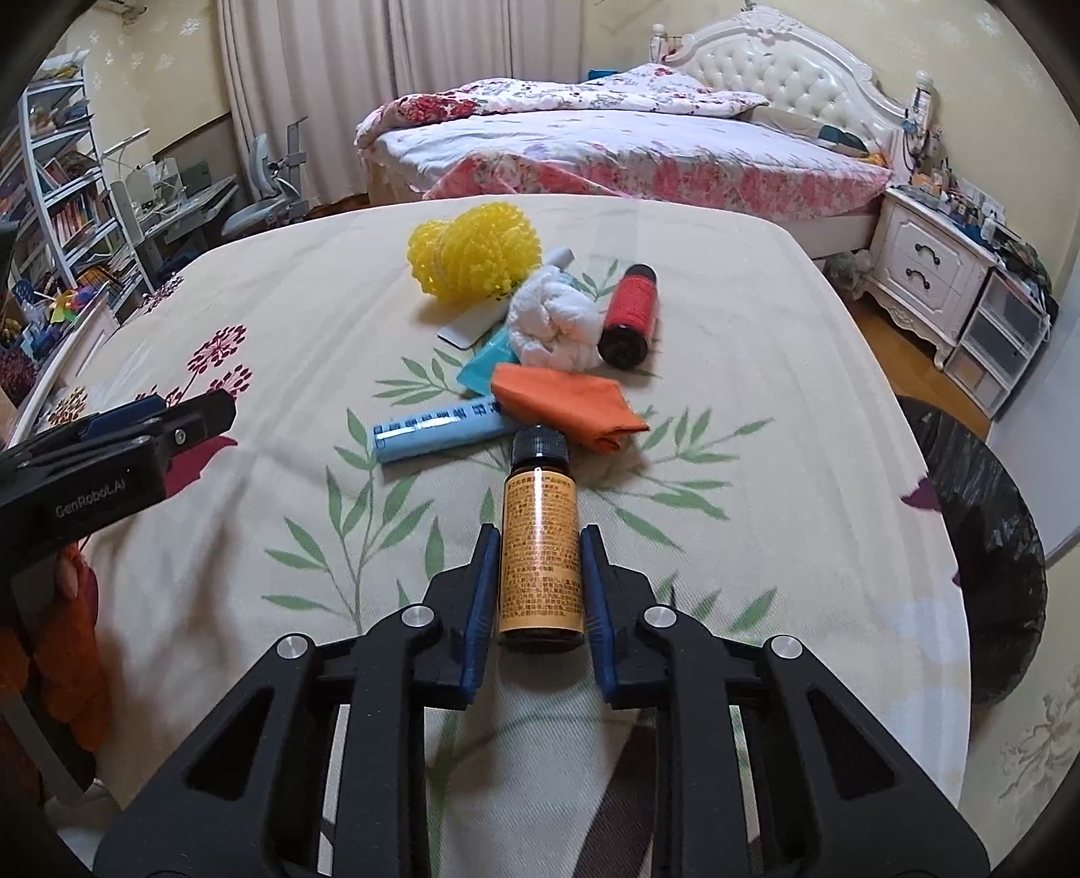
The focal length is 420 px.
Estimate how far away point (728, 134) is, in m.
0.892
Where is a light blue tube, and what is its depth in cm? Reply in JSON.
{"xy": [439, 433], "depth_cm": 15.0}
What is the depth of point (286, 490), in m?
0.148
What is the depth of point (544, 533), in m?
0.108
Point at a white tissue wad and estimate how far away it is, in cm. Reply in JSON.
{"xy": [554, 325], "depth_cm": 16.1}
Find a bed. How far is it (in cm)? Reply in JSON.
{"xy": [642, 149], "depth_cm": 62.4}
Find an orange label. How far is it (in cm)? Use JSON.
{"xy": [541, 514], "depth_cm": 11.2}
